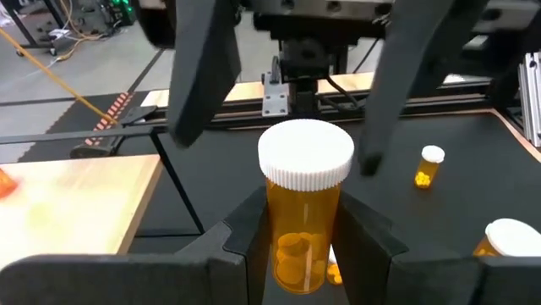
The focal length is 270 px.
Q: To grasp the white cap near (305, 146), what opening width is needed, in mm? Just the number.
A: 26
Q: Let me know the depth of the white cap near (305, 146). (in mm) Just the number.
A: 77
